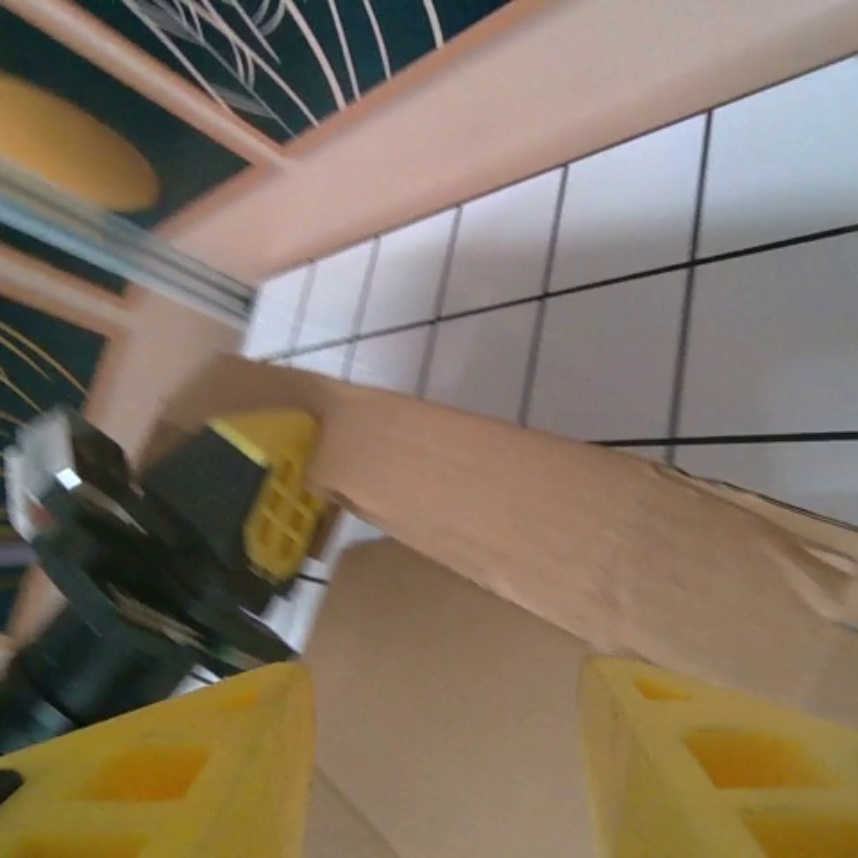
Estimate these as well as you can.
Moving straight along its axis, the tool tip reaches the level of the cardboard @ x=712, y=581 after 0.059 m.
Relative to the end effector, the cardboard @ x=712, y=581 falls on the right.
